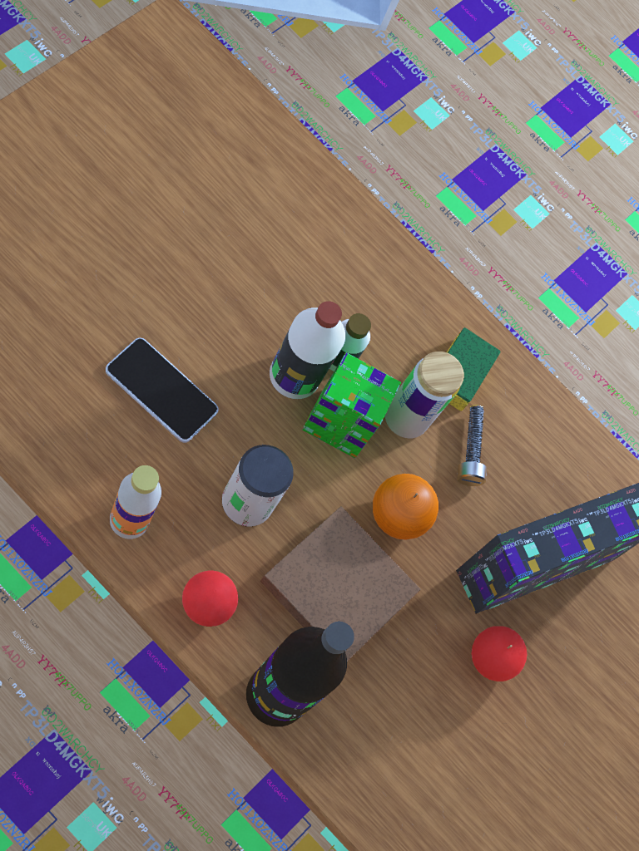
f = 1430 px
Depth ordering question: the phone at (161, 390) in front of the bottle at (299, 673) relative to the camera? Reply YES or NO. NO
What is the depth separation between the box at (552, 549) and the point at (298, 189), the farther of the two? Round it. 0.3 meters
Could you estimate how far the point at (174, 431) is from the camera? Round it. 1.8 meters
How far does the ball at (210, 598) lie from the point of view of this shot? Round it. 1.7 meters
Less than 0.9 meters between the lens and the point at (468, 703)? Reply YES or NO. NO
